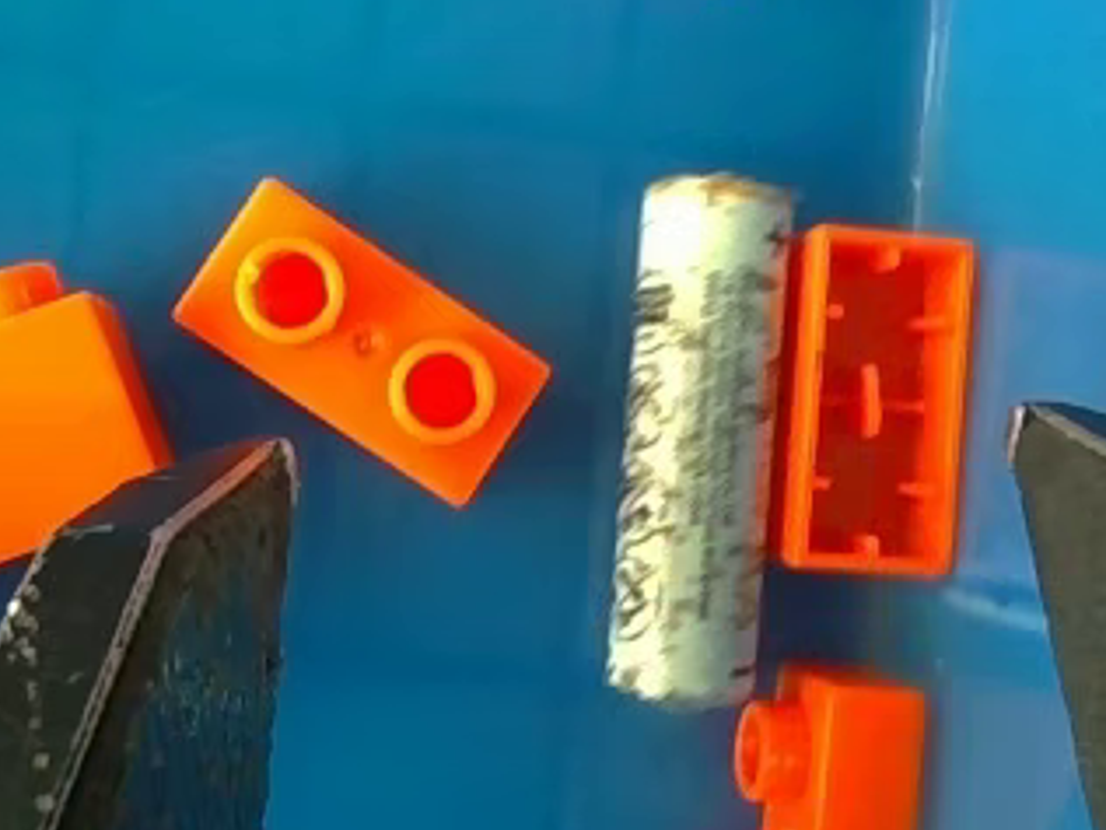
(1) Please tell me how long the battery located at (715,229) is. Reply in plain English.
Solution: Somewhere around 48 mm.
